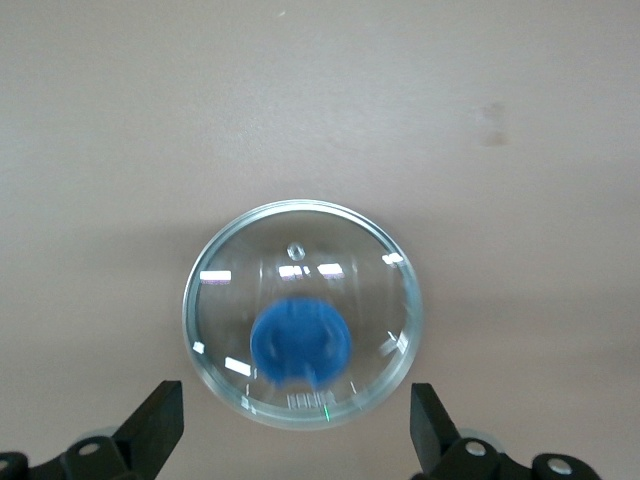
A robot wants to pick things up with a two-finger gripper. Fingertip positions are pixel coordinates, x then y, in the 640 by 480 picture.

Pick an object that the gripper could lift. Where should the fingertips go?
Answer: [[241, 332], [361, 330]]

